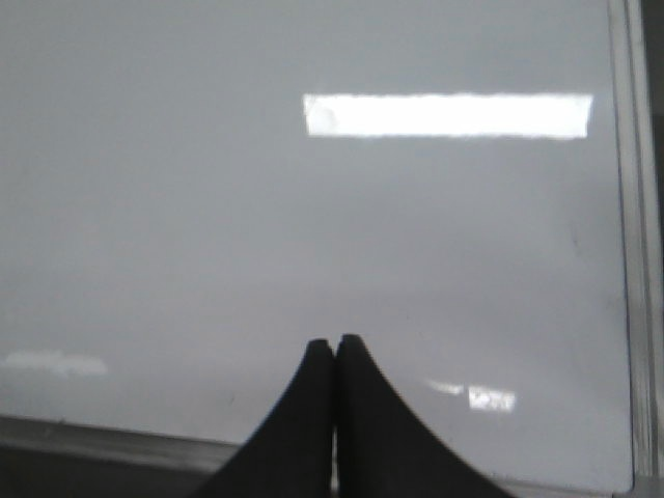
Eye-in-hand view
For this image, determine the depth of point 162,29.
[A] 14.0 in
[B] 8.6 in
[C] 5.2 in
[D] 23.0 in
A
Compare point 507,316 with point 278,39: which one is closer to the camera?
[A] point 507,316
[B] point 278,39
A
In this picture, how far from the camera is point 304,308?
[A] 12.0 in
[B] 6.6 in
A
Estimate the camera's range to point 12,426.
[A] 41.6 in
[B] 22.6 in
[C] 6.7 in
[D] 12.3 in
D
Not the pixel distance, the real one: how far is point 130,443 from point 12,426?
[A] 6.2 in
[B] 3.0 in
B
